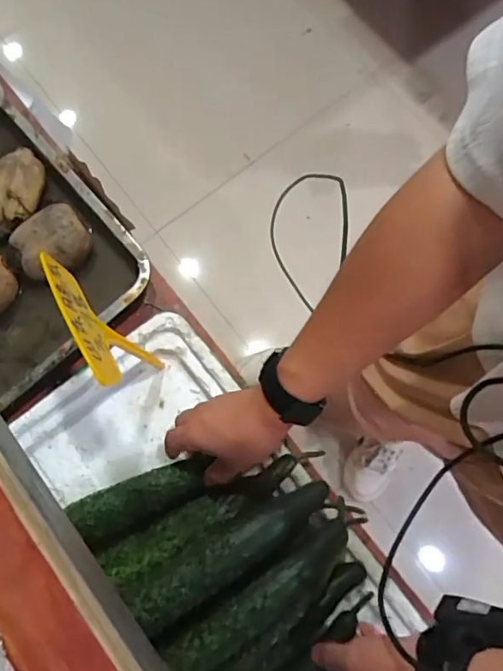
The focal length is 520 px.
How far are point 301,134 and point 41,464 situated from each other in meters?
1.226

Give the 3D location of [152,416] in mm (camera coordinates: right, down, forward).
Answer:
(-114, 90, 583)

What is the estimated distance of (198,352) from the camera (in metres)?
0.571

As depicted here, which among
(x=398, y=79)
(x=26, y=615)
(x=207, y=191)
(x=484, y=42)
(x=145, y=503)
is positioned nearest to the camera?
(x=26, y=615)

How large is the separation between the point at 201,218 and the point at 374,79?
0.725m

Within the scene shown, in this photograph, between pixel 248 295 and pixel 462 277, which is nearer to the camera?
pixel 462 277

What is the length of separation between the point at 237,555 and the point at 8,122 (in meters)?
0.576

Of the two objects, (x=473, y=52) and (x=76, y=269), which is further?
(x=76, y=269)

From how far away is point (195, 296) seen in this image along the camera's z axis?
4.780 ft

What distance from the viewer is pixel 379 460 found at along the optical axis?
1283mm

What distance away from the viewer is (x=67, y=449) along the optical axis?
1.857 ft

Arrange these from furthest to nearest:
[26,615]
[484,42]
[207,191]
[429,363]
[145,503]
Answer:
[207,191] > [429,363] > [145,503] > [484,42] > [26,615]

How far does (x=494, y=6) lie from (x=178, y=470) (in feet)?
6.809

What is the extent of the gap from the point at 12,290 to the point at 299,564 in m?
0.418

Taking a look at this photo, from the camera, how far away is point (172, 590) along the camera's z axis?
453mm

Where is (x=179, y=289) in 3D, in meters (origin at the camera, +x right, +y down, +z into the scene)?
(-0.205, -0.132, 1.433)

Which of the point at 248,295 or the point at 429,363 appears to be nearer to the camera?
the point at 429,363

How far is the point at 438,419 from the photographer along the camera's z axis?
58.4cm

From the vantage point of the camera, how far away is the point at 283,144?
148.2 cm

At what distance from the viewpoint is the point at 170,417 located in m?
0.580

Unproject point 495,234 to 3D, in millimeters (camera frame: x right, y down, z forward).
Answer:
(150, -65, 342)

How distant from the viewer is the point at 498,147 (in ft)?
0.967

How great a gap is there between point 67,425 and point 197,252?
938 mm
